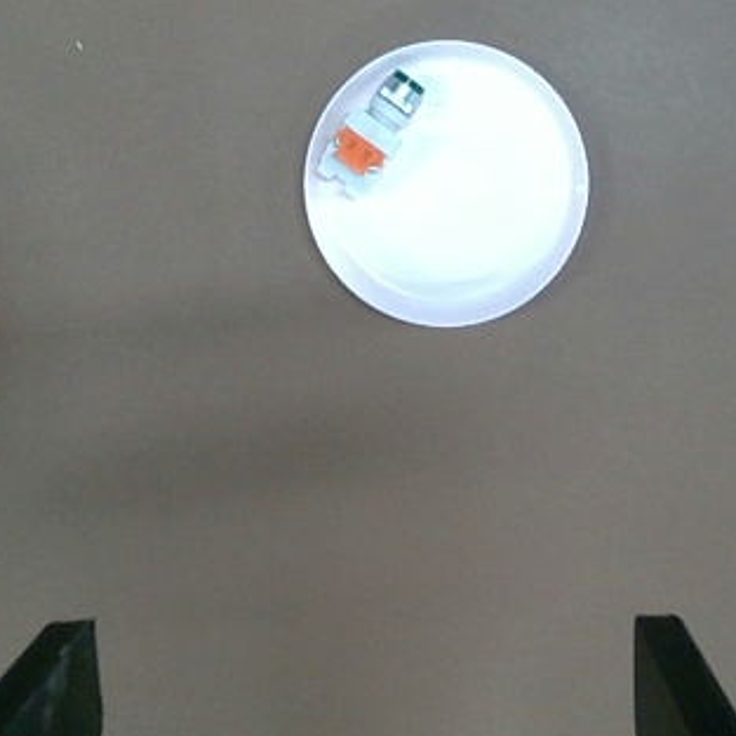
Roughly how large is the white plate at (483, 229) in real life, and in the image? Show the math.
Real size ~ 18.6 cm
Edge pixels: (446, 41), (446, 328)
Apparent size = 328 - 41 = 287 px
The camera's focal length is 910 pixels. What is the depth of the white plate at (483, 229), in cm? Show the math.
Distance = focal length * real size / apparent size = 910 * 18.6 / 287 = 59.0 cm
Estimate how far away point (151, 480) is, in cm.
63.8
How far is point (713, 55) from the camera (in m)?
0.591
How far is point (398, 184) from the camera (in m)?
0.604
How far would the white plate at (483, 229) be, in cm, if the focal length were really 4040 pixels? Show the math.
Distance = focal length * real size / apparent size = 4040 * 18.6 / 287 = 261.8 cm
